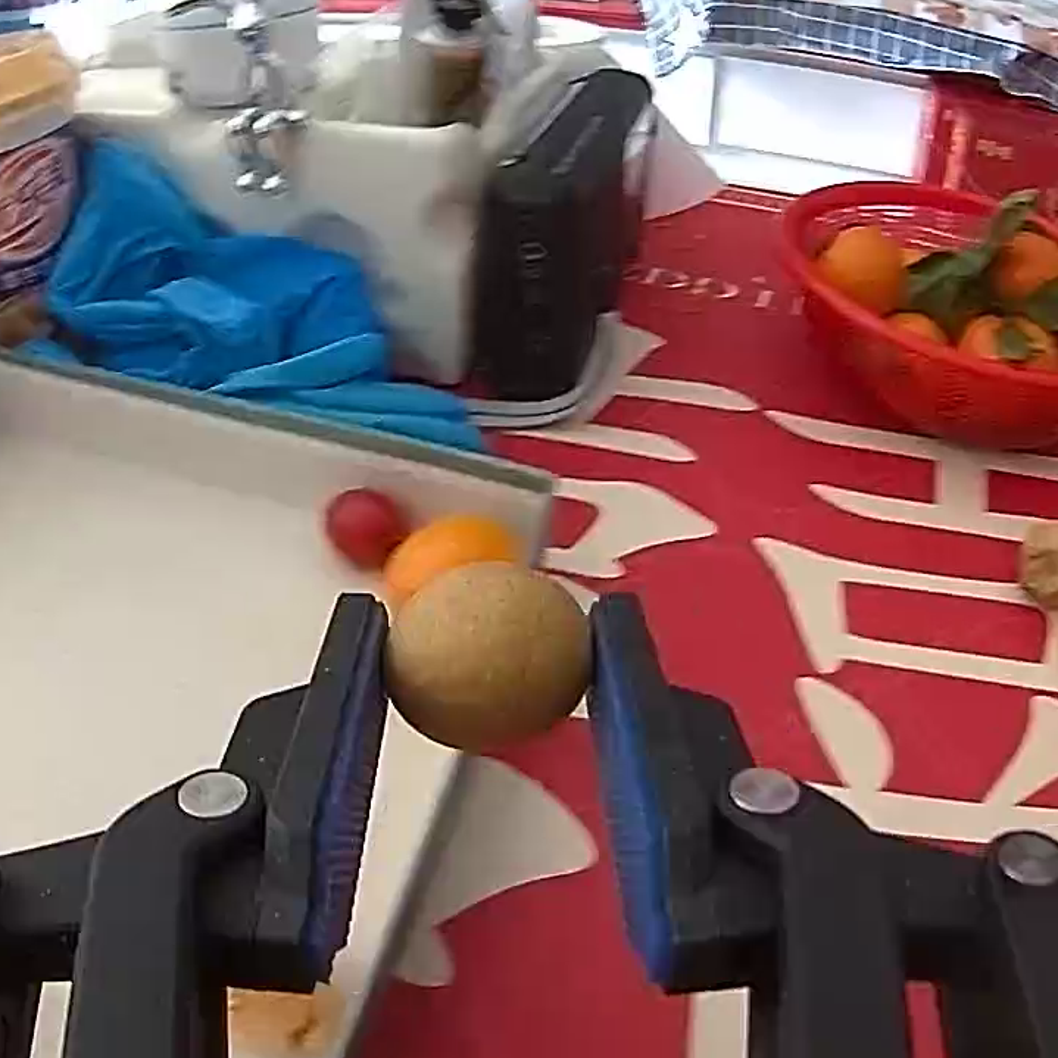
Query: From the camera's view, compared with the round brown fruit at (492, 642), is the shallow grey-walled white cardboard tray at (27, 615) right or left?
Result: left
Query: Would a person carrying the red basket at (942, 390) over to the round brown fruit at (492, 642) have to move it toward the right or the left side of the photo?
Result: left
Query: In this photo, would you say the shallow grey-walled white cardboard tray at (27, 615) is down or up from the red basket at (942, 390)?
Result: down
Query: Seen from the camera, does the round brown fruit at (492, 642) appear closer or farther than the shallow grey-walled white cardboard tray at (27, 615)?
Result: closer
